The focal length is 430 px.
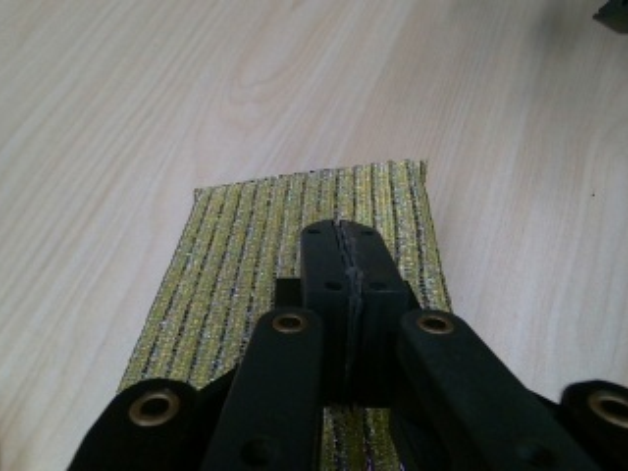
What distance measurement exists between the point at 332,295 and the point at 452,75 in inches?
7.78

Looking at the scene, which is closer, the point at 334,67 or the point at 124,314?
the point at 124,314

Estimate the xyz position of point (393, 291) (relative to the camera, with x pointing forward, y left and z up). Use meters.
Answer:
(0.084, -0.016, -0.011)

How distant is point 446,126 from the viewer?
0.732 feet

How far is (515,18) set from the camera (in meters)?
0.257

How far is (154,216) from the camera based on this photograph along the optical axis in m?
0.207

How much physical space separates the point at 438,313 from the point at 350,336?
19 millimetres

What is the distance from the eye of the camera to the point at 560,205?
20.1 cm

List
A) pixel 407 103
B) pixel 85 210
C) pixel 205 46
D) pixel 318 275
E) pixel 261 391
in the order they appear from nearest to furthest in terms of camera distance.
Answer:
pixel 261 391, pixel 318 275, pixel 85 210, pixel 407 103, pixel 205 46

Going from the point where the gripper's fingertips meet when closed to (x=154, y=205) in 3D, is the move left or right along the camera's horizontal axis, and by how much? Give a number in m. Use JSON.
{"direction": "left", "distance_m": 0.086}

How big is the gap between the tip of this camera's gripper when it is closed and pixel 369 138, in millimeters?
124

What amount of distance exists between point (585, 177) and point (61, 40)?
0.313 meters

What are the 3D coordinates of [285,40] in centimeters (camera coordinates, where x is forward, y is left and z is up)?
(25.6, 1.7, 11.8)

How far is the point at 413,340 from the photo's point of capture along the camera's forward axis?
7.0 cm

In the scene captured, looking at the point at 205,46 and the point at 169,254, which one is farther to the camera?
the point at 205,46

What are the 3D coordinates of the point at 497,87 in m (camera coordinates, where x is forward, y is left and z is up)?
(0.234, -0.100, 0.081)

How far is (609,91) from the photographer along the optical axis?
0.230m

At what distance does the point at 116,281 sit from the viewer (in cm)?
19.3

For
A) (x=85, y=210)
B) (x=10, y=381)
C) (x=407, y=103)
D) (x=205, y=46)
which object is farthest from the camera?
(x=205, y=46)

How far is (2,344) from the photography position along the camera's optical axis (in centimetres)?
18.2

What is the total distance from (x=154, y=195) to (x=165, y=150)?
2.8 cm

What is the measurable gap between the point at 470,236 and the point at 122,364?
0.531ft

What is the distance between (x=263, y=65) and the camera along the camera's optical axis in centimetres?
24.8

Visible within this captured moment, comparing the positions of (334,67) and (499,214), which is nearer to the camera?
(499,214)

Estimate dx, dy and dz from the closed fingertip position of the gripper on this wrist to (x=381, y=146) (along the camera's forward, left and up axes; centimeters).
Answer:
(10.5, -2.8, 5.3)

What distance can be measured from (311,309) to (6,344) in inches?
6.65

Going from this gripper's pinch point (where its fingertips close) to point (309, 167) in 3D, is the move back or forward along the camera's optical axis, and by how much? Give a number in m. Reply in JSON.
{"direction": "forward", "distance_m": 0.101}
